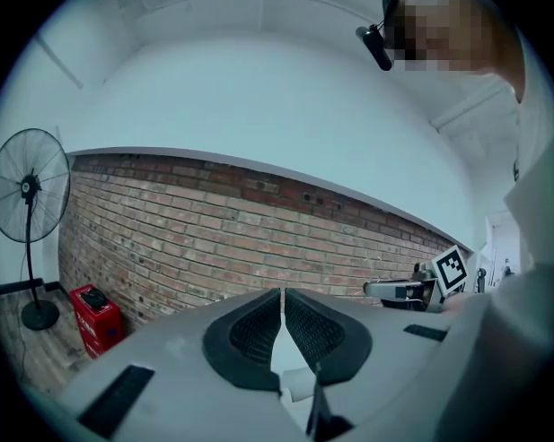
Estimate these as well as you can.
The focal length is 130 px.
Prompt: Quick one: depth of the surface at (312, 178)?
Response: About 22.9 inches

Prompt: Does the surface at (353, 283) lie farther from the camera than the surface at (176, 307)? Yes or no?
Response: Yes

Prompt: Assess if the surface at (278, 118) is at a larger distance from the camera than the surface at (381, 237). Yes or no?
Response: No

